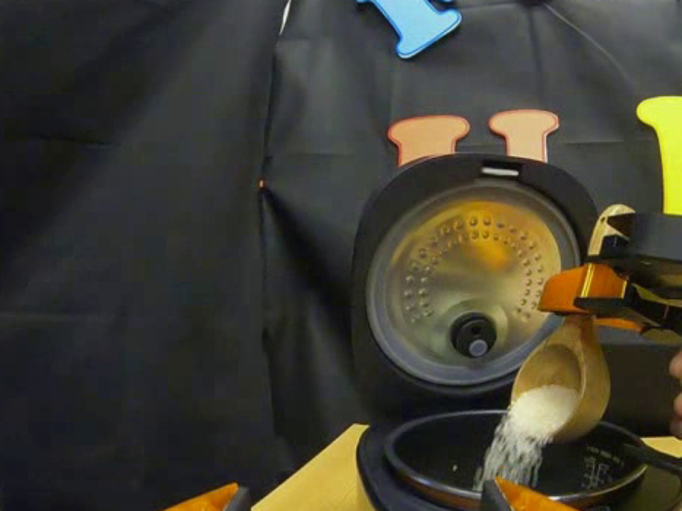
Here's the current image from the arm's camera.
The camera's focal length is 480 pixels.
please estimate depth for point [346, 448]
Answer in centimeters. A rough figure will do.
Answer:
65 cm
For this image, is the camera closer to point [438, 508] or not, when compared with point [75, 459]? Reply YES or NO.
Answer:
YES
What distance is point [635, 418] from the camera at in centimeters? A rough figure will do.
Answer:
58 cm
